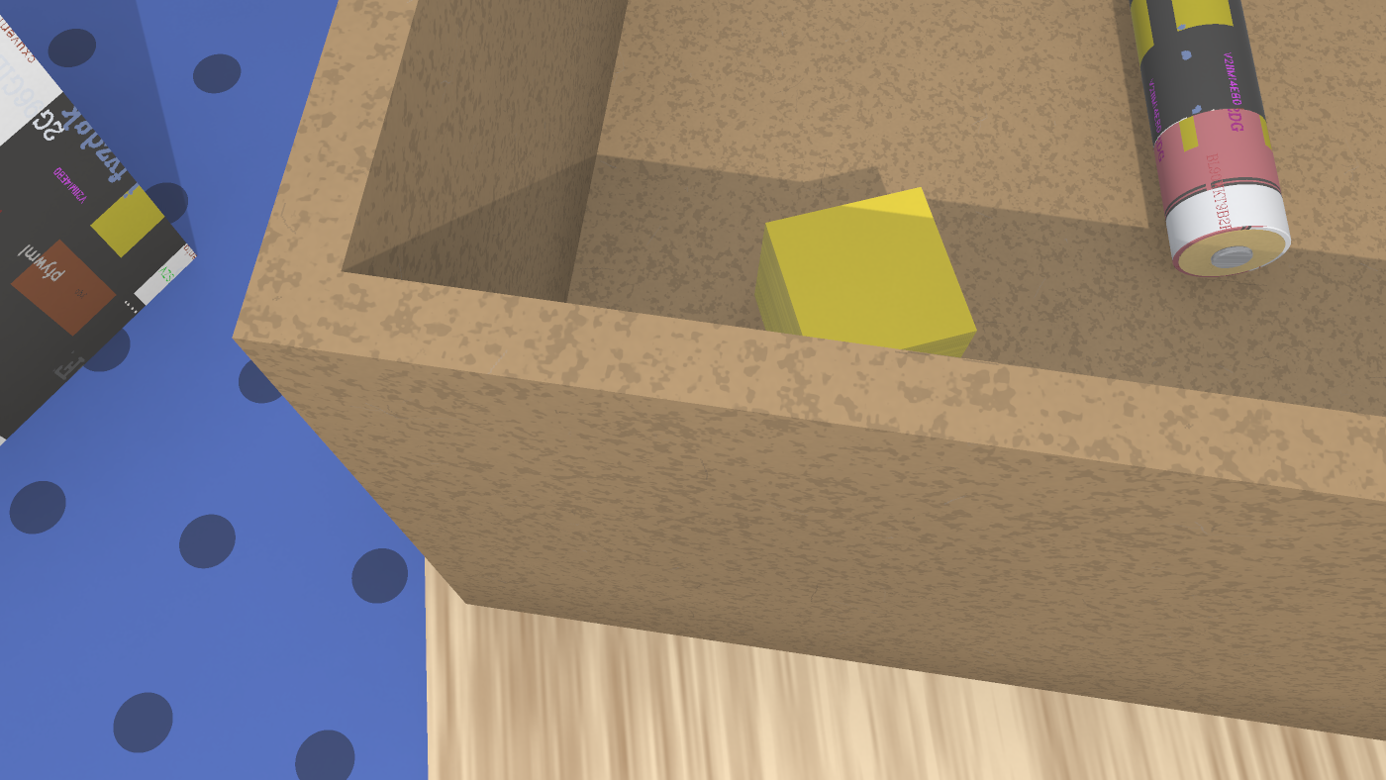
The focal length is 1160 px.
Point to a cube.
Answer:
[864, 277]

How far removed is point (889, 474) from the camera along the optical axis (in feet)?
0.351

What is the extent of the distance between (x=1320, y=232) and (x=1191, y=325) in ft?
0.120

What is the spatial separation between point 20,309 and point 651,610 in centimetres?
12.2

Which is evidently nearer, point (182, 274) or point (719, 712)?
point (719, 712)

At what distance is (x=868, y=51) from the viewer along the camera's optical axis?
0.252m

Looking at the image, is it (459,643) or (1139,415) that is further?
(459,643)

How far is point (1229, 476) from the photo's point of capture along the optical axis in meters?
0.095

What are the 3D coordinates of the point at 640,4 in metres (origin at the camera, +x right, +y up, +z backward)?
(-0.012, 0.085, -0.255)

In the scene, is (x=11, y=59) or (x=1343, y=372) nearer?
(x=11, y=59)

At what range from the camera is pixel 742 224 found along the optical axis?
0.236 meters

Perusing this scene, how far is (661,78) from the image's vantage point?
0.815ft

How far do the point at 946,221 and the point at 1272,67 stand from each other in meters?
0.083

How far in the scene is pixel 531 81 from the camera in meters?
0.167

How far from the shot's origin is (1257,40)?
255mm

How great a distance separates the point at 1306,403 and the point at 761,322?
10.6cm

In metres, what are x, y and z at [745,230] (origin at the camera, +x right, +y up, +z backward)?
(0.011, 0.032, -0.235)

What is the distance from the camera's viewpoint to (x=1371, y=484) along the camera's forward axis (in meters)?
0.095
